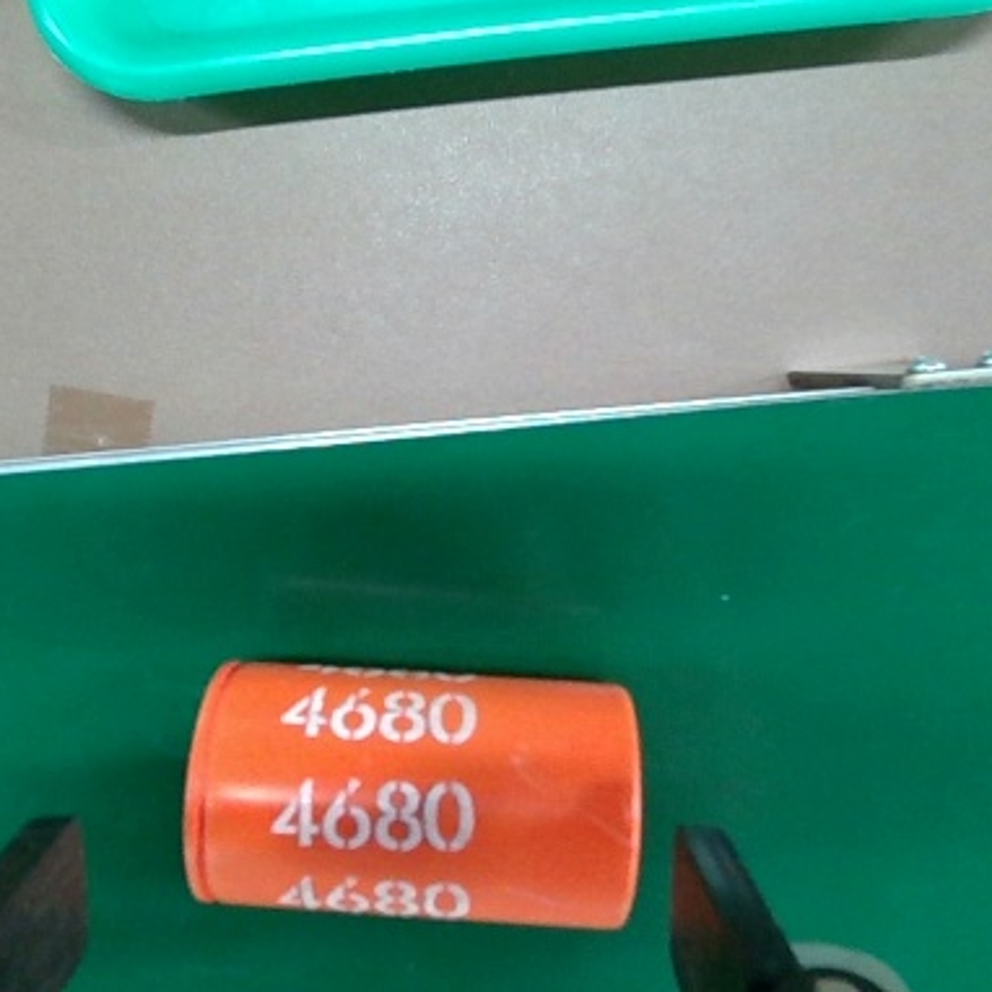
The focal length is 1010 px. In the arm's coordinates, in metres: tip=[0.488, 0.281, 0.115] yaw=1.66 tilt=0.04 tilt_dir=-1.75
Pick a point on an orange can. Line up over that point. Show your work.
Orange can: pixel (351, 790)
Spot straight below the gripper: (392, 823)
Offset right in the picture ≈ -0.008 m
Offset up in the picture ≈ 0.005 m
Picture right, in the arm's axes = (cos(yaw), sin(yaw)) = (cos(1.66), sin(1.66)) = (-0.089, 0.996)
Picture up, in the arm's axes = (-sin(yaw), cos(yaw)) = (-0.996, -0.089)
Move = offset right × picture right + offset up × picture up = -0.008 × (-0.089, 0.996) + 0.005 × (-0.996, -0.089) = (-0.004, -0.008) m
Goal = tip + move = (0.488, 0.281) + (-0.004, -0.008) = (0.484, 0.273) m
Distance to move = √((-0.004)² + (-0.008)²) = 0.009 m
Lined up to begin with (within 0.02 m)? 0.009 < 0.02, so yes
